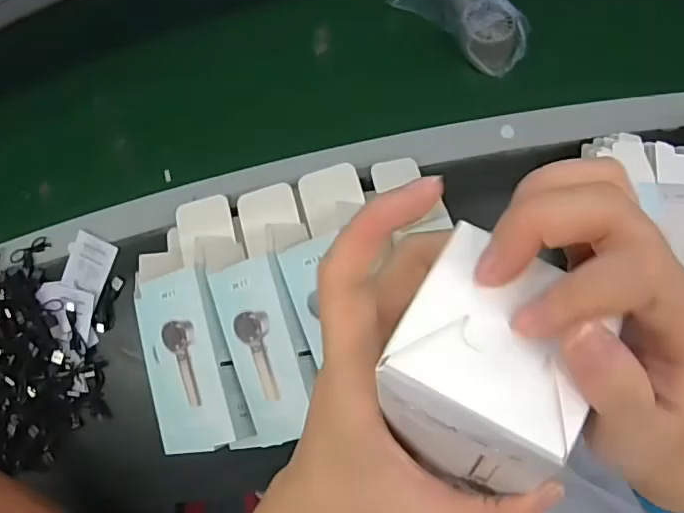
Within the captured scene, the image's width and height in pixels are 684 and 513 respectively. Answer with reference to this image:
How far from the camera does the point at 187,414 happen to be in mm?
532

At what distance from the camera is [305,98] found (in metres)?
0.66

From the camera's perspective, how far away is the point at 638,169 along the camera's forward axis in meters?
0.50

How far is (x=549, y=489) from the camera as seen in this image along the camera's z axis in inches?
7.25

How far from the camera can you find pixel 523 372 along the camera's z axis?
0.546ft

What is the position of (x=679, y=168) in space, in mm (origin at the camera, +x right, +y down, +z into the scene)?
(306, -89, 500)

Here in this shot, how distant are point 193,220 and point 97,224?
0.538 ft

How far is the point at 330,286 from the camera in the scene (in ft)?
0.62

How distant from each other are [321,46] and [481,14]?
0.595 ft

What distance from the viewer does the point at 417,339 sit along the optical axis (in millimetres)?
173

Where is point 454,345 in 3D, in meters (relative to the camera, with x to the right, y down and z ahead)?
(0.032, 0.025, 0.172)

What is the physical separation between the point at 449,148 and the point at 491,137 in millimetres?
47

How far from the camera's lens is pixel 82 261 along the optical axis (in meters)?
0.67

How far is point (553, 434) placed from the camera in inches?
6.12

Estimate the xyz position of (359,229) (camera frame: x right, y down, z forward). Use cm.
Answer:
(0.5, -0.8, 18.4)
